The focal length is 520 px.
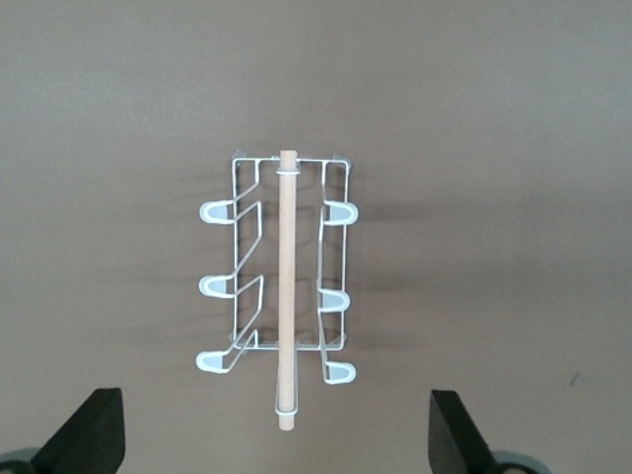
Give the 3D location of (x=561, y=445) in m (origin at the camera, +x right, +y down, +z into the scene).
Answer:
(0.317, 0.269, 0.678)

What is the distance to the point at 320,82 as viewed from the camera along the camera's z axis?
1.922 ft

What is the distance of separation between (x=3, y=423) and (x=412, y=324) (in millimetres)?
528

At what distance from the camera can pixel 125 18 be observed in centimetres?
56.7

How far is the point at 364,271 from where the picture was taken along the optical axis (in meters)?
0.628

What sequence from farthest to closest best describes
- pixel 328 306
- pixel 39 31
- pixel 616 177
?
pixel 616 177, pixel 39 31, pixel 328 306

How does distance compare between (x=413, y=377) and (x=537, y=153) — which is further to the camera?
(x=413, y=377)

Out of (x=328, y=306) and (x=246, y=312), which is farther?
(x=246, y=312)

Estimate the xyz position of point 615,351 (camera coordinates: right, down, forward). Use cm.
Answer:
(37.5, 14.3, 65.6)

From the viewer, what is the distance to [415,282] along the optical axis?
2.075 feet

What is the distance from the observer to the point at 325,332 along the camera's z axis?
0.641m

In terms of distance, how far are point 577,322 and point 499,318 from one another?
9.8cm

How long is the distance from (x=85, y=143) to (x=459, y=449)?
57.8 cm

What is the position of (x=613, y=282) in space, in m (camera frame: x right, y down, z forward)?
(0.365, 0.056, 0.640)

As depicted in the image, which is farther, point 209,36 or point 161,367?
point 161,367

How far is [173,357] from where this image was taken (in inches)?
25.23

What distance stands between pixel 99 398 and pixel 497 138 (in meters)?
0.550

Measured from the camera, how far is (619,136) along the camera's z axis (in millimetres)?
607

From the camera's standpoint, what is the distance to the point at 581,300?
0.643m

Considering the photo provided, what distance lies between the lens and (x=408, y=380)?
2.152ft

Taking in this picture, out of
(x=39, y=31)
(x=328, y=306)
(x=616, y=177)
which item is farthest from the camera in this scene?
(x=616, y=177)

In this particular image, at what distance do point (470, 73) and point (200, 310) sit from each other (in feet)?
1.382

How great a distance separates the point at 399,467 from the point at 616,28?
59.0cm
